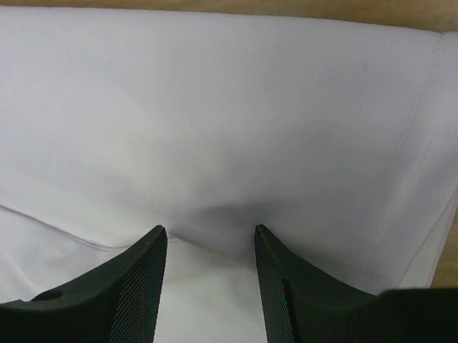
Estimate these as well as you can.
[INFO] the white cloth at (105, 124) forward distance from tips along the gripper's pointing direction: 2 inches
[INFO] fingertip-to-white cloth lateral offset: left by 2 inches
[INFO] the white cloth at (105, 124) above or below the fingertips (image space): above
